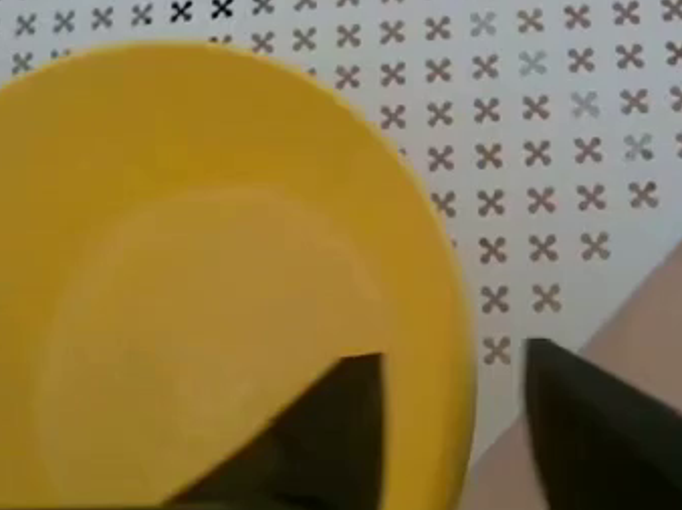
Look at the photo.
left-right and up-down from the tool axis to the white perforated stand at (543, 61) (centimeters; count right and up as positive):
(2.7, 4.4)
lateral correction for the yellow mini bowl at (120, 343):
left
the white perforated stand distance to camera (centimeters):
15.4
